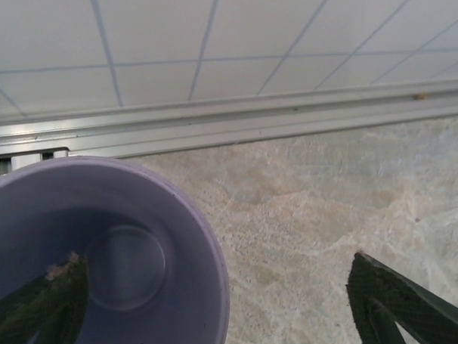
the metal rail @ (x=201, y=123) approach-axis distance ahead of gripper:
7.1 in.
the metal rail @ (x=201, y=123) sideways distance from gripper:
0.6 in left.
